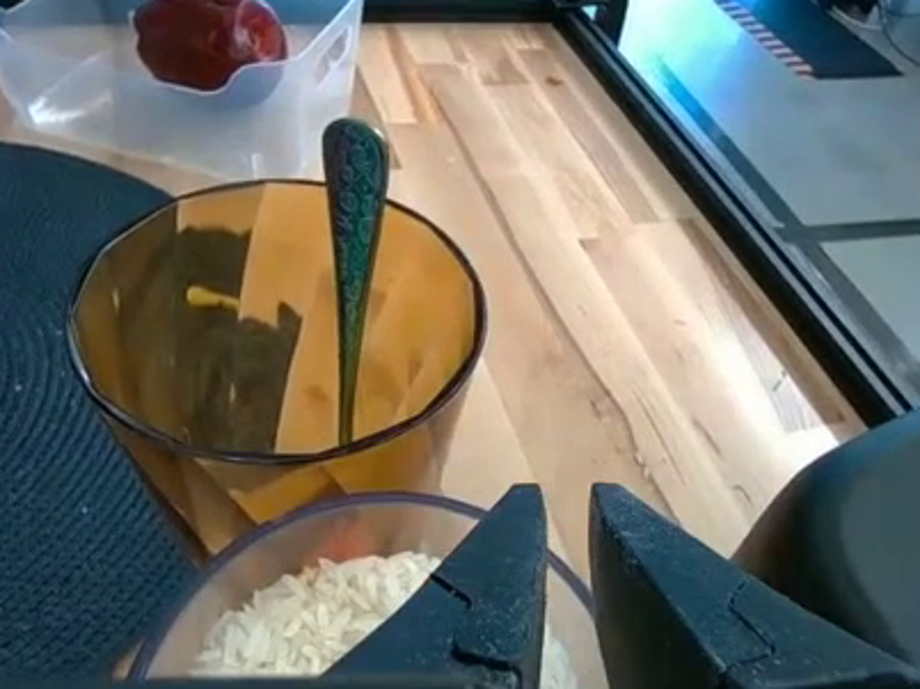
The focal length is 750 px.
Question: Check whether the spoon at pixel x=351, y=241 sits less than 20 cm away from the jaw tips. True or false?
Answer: true

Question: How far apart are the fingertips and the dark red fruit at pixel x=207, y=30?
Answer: About 0.441 m straight-line.

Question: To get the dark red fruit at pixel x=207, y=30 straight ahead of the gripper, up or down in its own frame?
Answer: You'd move up.

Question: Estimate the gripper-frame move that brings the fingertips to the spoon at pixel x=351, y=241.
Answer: It's 0.053 m to the left, 0.024 m up and 0.105 m forward.

